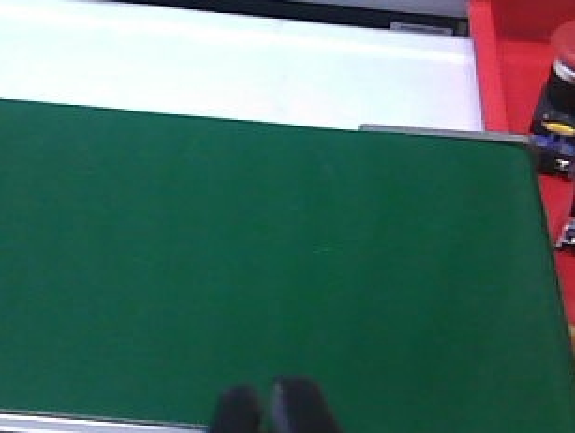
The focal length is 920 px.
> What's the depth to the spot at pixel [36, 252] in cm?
34.1
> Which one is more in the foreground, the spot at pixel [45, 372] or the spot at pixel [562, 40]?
spot at pixel [45, 372]
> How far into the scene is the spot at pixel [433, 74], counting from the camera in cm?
54.0
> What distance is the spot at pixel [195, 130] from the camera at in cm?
39.1
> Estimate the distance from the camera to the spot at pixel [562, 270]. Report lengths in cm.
44.2
